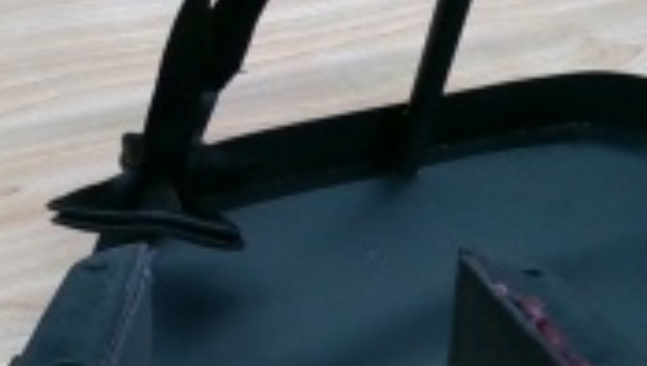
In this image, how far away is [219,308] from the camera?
291 mm

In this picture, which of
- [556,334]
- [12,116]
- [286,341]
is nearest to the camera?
[556,334]

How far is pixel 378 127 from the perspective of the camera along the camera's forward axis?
34.4cm

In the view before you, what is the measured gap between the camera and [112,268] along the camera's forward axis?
0.09m

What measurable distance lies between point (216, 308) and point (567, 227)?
15.3 centimetres

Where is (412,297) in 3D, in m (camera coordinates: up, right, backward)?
(-0.044, 0.033, -0.308)

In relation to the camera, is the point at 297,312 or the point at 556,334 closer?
the point at 556,334

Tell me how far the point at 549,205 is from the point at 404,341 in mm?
102

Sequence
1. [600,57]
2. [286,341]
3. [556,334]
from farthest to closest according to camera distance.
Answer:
[600,57]
[286,341]
[556,334]

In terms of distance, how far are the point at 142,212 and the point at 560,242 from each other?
17.5 cm

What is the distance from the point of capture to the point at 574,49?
44.6 cm

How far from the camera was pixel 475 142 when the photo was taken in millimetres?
374

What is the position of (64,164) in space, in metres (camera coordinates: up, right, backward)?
(0.008, -0.111, -0.337)

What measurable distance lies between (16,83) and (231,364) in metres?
0.18

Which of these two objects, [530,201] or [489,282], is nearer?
[489,282]

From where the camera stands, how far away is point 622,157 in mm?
383

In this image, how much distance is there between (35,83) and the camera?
37.2cm

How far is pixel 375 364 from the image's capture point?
284 millimetres

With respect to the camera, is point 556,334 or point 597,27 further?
point 597,27

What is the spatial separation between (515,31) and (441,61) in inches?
6.22

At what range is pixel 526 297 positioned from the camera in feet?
0.30

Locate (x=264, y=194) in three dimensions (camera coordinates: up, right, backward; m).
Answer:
(-0.005, -0.025, -0.333)

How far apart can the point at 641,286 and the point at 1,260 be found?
25.0 centimetres
